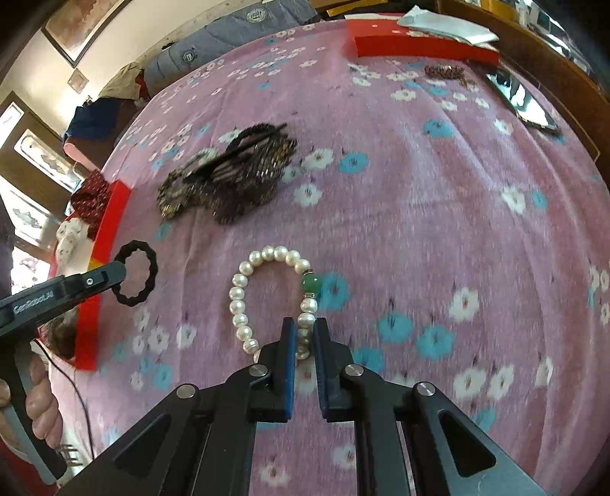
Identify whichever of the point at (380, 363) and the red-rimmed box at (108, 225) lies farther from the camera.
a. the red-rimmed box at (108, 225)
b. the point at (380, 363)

a

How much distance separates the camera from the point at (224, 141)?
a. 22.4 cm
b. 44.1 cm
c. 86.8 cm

a

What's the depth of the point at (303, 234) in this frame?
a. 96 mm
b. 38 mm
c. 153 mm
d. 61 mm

c

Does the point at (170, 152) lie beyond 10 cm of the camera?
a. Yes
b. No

a

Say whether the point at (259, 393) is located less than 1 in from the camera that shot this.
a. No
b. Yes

a

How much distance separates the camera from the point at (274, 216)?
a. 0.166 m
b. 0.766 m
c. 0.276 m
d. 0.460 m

a

